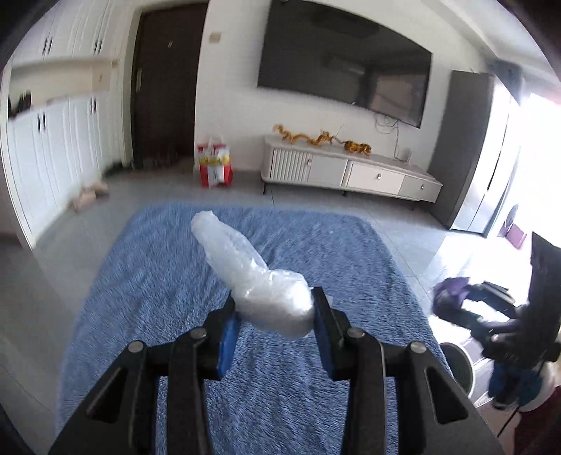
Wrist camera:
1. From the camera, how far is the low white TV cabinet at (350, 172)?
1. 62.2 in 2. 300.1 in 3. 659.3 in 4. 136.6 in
1
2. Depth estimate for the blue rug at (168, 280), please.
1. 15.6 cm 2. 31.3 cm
2
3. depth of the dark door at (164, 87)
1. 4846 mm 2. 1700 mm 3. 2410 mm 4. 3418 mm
2
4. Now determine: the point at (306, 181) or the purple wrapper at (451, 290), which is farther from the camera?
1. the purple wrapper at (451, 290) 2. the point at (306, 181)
2
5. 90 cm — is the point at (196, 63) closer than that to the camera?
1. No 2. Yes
1
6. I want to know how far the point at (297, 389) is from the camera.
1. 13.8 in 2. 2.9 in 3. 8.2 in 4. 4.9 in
3
